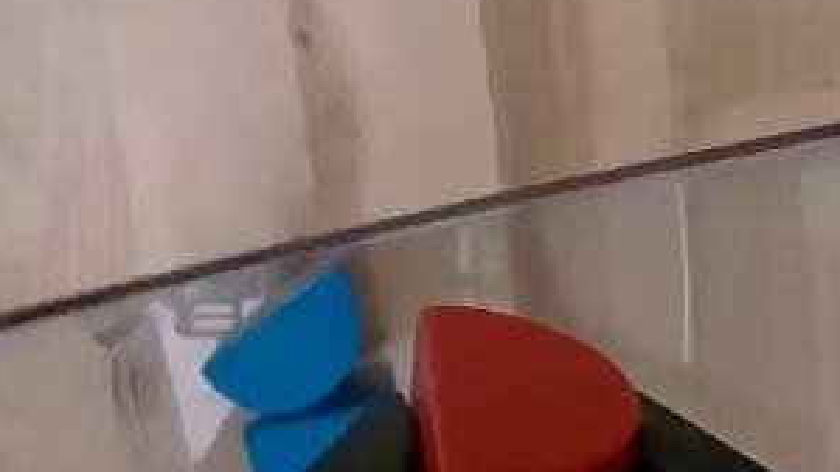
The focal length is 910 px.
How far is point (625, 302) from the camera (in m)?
0.24
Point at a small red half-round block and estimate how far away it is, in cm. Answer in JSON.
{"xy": [523, 397], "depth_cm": 9.0}
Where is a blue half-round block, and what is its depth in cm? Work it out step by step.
Position in the image: (287, 358)
Edges: (228, 396), (358, 313)
Size in the image = √((358 - 228)² + (396 - 313)²) = 154 px
Physical size ≈ 3.5 cm
Depth = focal length × physical size / size in the image = 910 × 3.5 / 154 = 20.7 cm
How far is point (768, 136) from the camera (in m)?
0.24
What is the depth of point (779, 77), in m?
0.24
